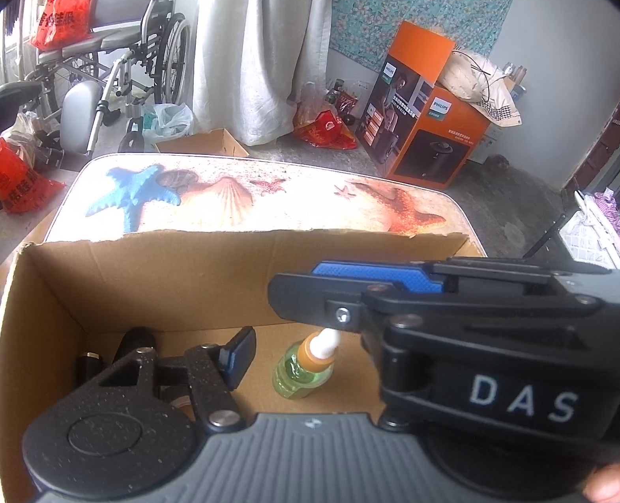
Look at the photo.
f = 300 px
[request] Distance of the point at (274, 123) relative to the point at (409, 179) (m)? Format: JSON
[reply] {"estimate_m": 0.706}
[request] Seen from the camera, which is farther off, the point at (409, 179) or the point at (444, 57)? Format: JSON
[reply] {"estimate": "point at (409, 179)"}
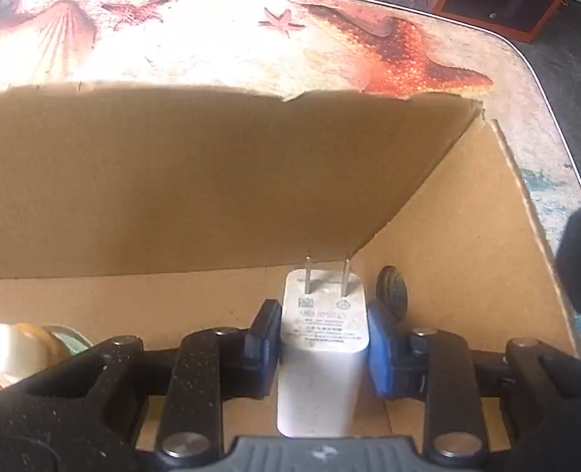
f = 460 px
[request] Distance of the point at (292, 156) relative to the point at (365, 418) (m)? Format: JSON
[reply] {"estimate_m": 0.116}
[request] Seen from the camera, which is farther off, the point at (300, 456) or the point at (450, 309)? Format: JSON
[reply] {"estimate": "point at (450, 309)"}
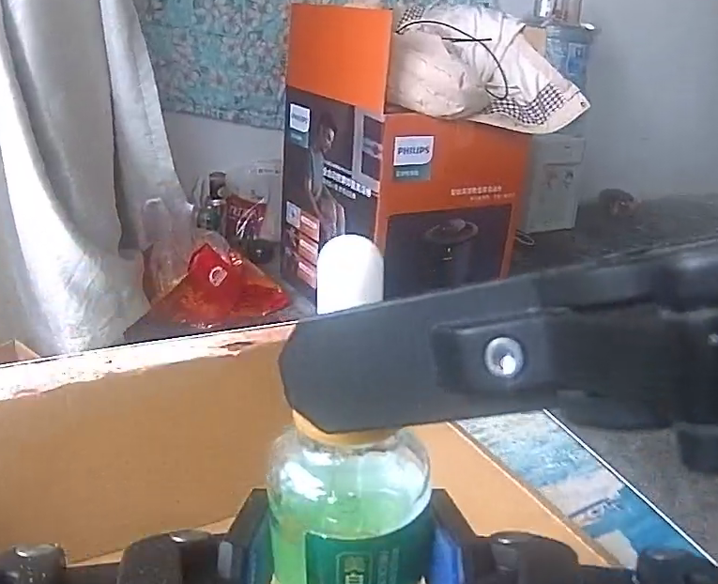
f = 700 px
[request] Distance of the point at (380, 508) relative to the point at (679, 108) (m)? Format: JSON
[reply] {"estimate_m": 3.117}
[request] Seen from the camera, which is farther off, the point at (329, 51) or the point at (380, 508)? Format: JSON
[reply] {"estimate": "point at (329, 51)"}
